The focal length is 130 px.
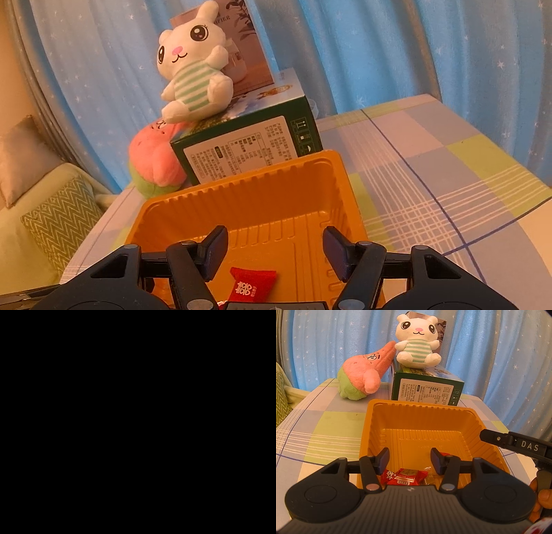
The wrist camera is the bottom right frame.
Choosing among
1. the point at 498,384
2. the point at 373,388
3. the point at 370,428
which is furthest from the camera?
the point at 498,384

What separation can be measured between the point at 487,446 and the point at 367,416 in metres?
0.267

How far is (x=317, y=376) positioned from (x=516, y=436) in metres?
1.147

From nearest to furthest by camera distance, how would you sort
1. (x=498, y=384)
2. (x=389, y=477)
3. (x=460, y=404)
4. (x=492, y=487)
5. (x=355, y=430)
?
1. (x=492, y=487)
2. (x=389, y=477)
3. (x=355, y=430)
4. (x=460, y=404)
5. (x=498, y=384)

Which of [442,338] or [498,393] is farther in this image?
[498,393]

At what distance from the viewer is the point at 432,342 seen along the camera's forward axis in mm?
311

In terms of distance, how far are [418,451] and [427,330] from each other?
1.023ft

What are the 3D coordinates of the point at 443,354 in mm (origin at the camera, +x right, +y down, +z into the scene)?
(155, -300, 535)

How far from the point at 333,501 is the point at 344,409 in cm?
35.0

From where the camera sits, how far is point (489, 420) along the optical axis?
18.23 inches

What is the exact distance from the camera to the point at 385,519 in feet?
0.128

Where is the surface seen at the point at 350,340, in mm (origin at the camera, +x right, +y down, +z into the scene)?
(-332, -435, 566)

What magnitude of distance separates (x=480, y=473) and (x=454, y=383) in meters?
0.320

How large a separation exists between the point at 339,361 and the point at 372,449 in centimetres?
71.6

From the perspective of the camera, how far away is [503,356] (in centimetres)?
53.1

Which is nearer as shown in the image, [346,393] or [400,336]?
[400,336]

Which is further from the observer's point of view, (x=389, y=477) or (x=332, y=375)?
(x=332, y=375)

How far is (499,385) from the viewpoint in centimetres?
66.0

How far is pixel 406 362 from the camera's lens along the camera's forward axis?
12.17 inches

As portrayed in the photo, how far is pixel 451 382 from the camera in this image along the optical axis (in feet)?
1.123

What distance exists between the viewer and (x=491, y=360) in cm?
50.5

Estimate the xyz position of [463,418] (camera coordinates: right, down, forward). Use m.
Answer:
(0.143, -0.002, 0.329)

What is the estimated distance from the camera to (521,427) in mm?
780
